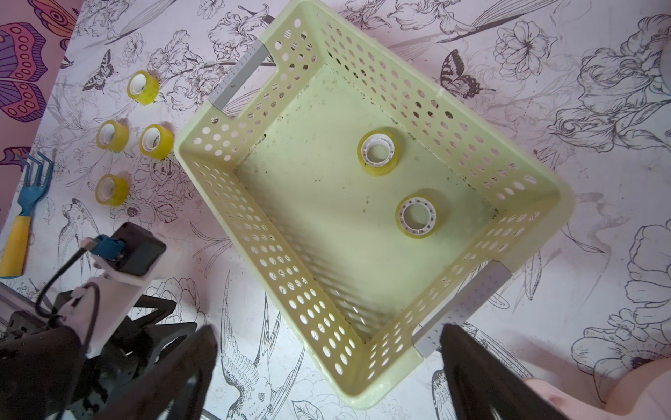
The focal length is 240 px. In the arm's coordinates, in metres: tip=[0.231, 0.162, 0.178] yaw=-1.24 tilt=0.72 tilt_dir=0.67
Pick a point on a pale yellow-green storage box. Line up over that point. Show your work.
Pale yellow-green storage box: pixel (355, 282)
Going straight down, the gripper lands at: (374, 291)
Error right in the image ≈ -0.020 m
Error up in the image ≈ 0.008 m
Image right, in the arm's axes = (cos(yaw), sin(yaw)) = (cos(-1.24), sin(-1.24)) = (0.325, -0.946)
Image up, in the arm's axes = (-sin(yaw), cos(yaw)) = (0.946, 0.325)
Move = error right · image right + error up · image up = -0.020 · (0.325, -0.946) + 0.008 · (0.946, 0.325) = (0.001, 0.022) m
Target = tip + move = (0.231, 0.162) + (0.001, 0.022) = (0.232, 0.184) m
Length of the move = √(0.001² + 0.022²) = 0.022 m
Already lined up (within 0.02 m)? 0.022 ≥ 0.02, so no
